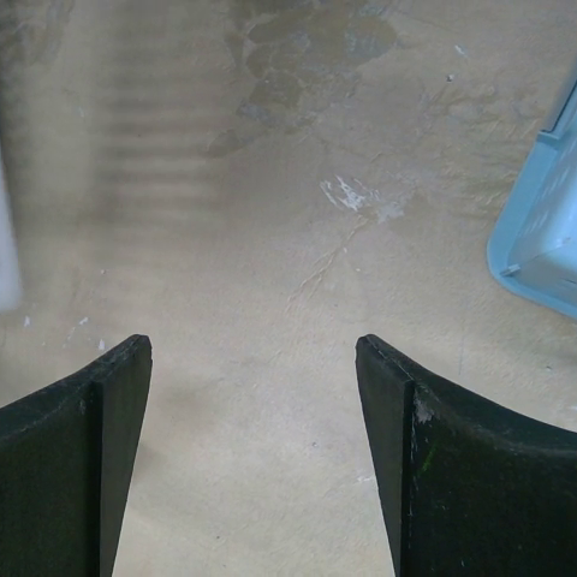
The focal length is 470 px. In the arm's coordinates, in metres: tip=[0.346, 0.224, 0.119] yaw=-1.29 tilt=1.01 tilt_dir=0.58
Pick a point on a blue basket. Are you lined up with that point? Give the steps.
Blue basket: at (559, 249)
Where the gripper would land if lowered vertically: (342, 334)
Offset right in the image ≈ 0.086 m
Offset up in the image ≈ 0.028 m
Image right, in the arm's axes = (cos(yaw), sin(yaw)) = (cos(-1.29), sin(-1.29)) = (0.277, -0.961)
Image up, in the arm's axes = (-sin(yaw), cos(yaw)) = (0.961, 0.277)
Move = offset right * image right + offset up * image up = 0.086 * (0.277, -0.961) + 0.028 * (0.961, 0.277) = (0.051, -0.075) m
Target = tip + move = (0.346, 0.224) + (0.051, -0.075) = (0.397, 0.149) m
Distance to move = sqrt(0.051^2 + (-0.075)^2) = 0.091 m
Lined up (within 0.02 m)? 0.091 >= 0.02, so no
